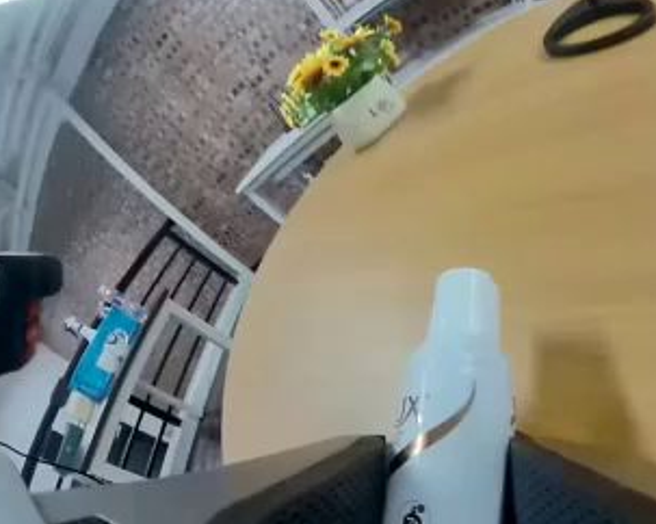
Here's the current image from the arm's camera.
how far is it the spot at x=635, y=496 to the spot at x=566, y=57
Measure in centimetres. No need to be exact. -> About 41cm.
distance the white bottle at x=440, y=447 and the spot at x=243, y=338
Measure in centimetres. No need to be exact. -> About 34cm.
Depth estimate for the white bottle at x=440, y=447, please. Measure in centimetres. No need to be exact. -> About 8cm.
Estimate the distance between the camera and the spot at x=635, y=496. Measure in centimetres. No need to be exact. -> About 4cm.
